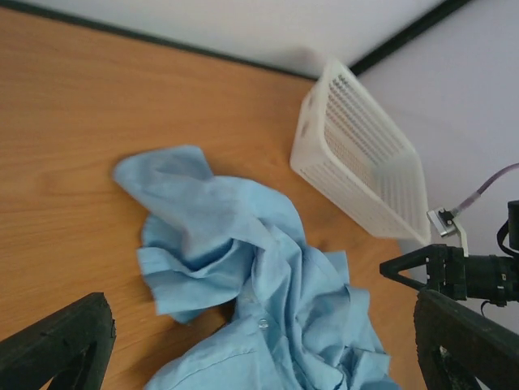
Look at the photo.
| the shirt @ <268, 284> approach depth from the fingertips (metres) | 0.20 |
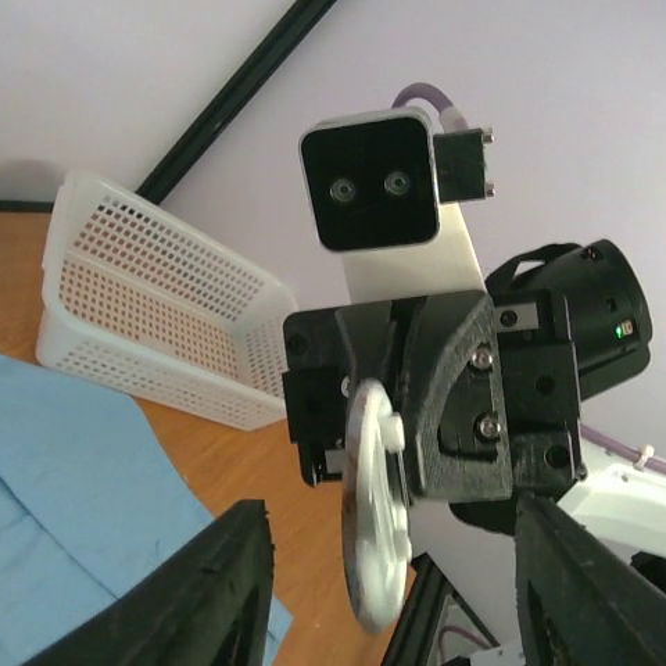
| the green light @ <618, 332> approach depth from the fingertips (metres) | 0.16 |
